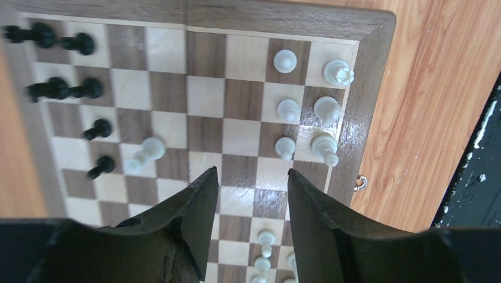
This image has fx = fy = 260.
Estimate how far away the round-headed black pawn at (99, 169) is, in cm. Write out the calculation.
Actual size: about 2.3 cm
Endpoints: (91, 178), (111, 158)
Apparent size = sqrt((111 - 91)^2 + (178 - 158)^2) = 28 px
Distance = focal length * actual size / apparent size = 260 * 2.3 / 28 = 21.4 cm
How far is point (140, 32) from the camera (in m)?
0.181
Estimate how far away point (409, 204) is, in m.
0.250
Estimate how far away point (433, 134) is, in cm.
22.2
